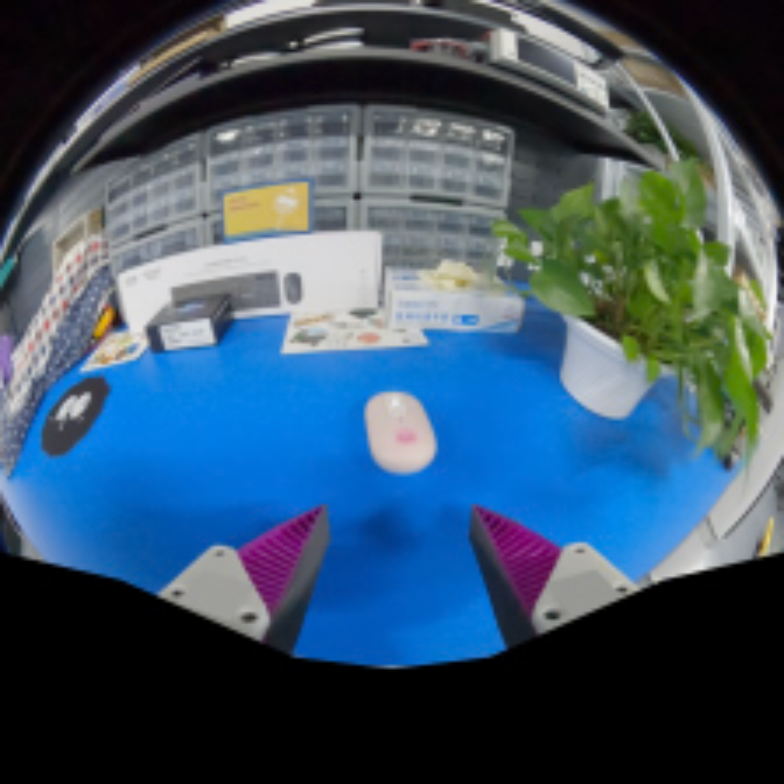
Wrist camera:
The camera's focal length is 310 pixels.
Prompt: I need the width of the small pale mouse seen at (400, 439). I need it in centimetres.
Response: 5.6

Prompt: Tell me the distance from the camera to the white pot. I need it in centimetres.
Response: 31.4

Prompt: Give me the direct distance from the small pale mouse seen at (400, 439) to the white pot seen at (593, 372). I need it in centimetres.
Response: 25.2

